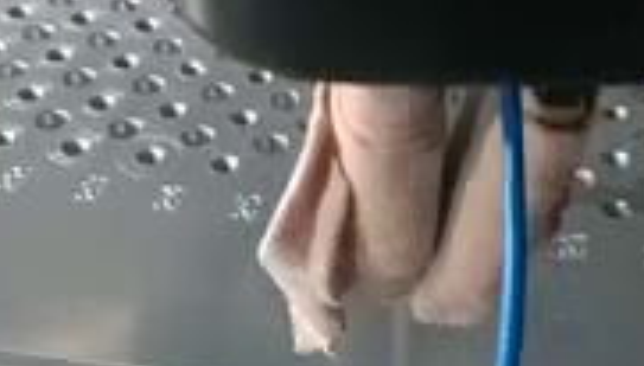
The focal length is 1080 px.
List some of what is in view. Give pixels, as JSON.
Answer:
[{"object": "blue cable", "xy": [510, 314]}]

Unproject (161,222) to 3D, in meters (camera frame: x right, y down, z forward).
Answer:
(-0.038, 0.009, 0.262)

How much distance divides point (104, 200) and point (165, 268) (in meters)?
0.030

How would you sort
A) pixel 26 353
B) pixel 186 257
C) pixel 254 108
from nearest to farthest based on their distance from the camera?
pixel 26 353 → pixel 186 257 → pixel 254 108

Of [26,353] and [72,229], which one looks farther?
[72,229]

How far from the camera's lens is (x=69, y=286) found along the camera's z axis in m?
0.247

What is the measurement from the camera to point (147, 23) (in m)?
0.333

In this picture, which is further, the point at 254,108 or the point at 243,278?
the point at 254,108

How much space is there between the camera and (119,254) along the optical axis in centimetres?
25.5

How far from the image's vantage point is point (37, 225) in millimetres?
263

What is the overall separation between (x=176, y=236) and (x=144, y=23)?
98mm

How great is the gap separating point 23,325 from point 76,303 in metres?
0.012

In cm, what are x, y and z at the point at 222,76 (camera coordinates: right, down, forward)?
(-2.8, -3.0, 30.8)

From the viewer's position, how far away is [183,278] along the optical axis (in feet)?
0.814

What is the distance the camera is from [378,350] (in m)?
0.230

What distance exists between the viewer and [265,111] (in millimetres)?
296

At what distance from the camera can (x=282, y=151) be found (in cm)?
28.6

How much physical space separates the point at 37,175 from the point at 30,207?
0.038 ft
